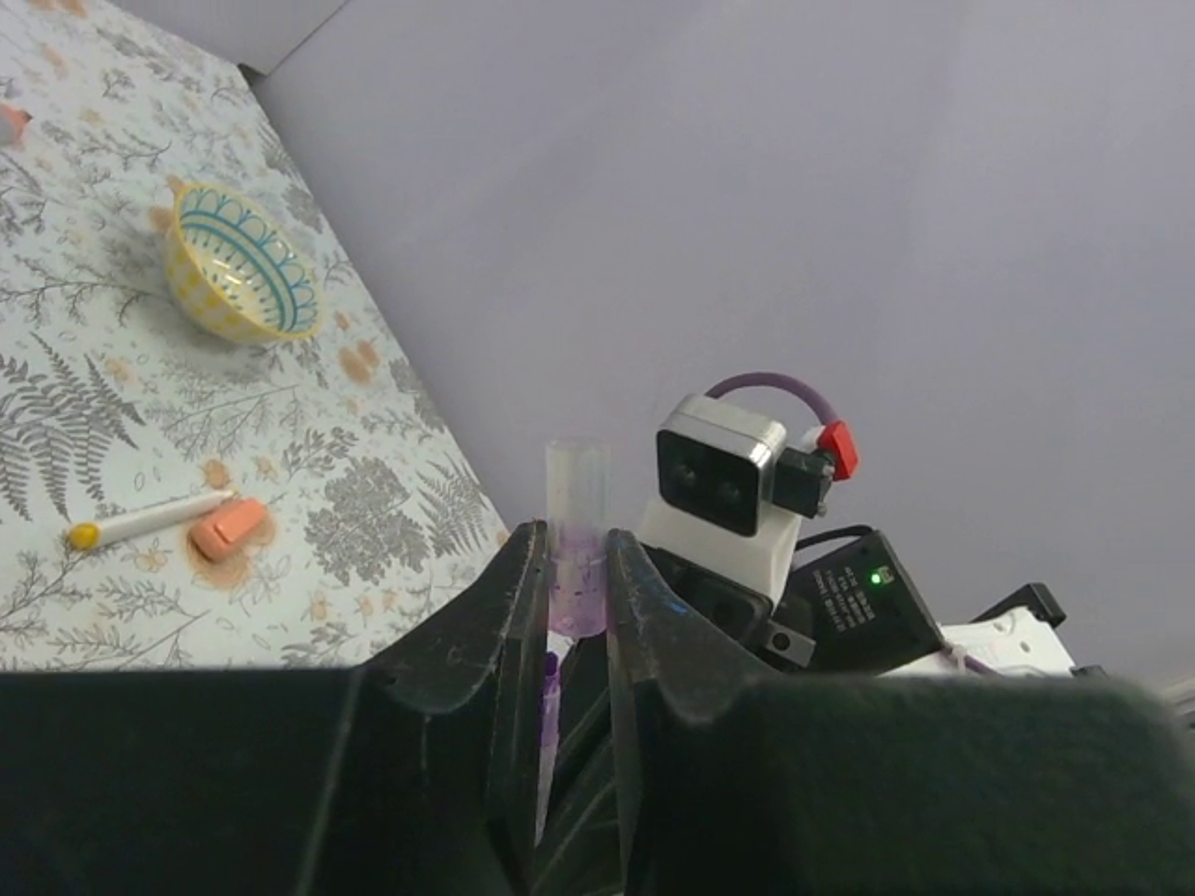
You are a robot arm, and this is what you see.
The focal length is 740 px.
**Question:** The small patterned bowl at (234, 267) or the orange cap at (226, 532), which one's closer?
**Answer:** orange cap

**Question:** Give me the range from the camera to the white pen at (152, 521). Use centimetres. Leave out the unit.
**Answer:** 38.0

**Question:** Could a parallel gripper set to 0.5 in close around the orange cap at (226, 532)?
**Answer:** No

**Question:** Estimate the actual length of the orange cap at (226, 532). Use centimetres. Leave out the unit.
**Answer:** 4.7

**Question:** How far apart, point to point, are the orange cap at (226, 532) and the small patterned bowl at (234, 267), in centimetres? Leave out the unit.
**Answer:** 23.3

